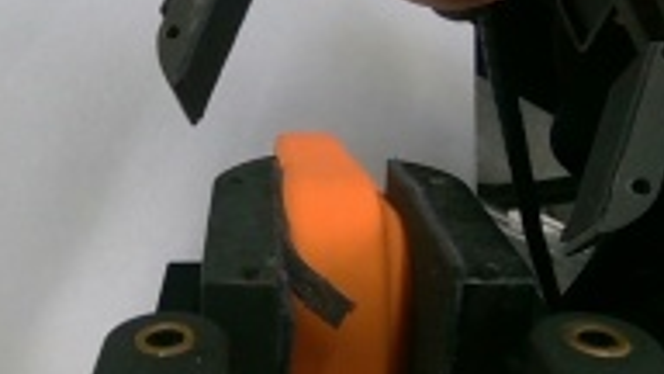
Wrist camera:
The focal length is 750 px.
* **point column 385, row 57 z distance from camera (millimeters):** 444
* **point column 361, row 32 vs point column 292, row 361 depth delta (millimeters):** 360
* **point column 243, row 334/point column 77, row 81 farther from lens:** point column 77, row 81
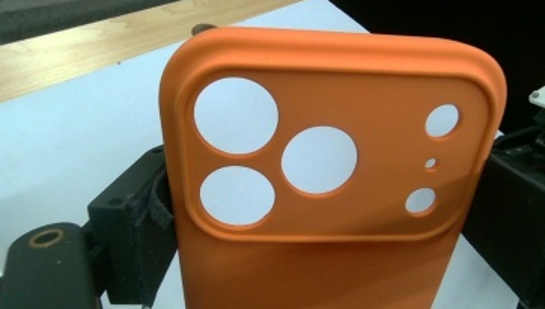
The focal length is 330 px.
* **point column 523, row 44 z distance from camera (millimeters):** 874
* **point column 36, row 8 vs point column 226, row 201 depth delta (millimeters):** 1039
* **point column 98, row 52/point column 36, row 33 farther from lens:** point column 36, row 33
